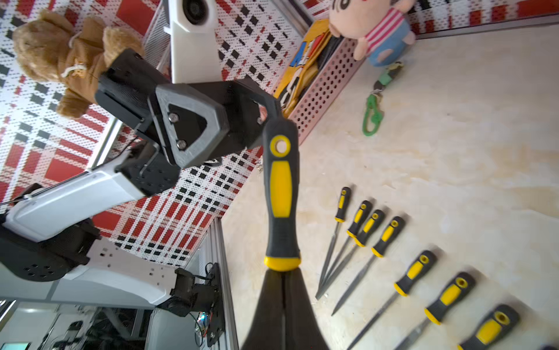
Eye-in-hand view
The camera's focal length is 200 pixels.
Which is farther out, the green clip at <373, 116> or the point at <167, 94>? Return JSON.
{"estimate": "green clip at <373, 116>"}
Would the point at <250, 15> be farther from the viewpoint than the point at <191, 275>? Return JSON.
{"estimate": true}
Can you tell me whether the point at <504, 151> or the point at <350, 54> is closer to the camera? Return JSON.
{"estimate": "point at <504, 151>"}
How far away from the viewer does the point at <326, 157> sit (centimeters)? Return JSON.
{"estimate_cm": 45.6}
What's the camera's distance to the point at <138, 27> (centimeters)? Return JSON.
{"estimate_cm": 50.3}
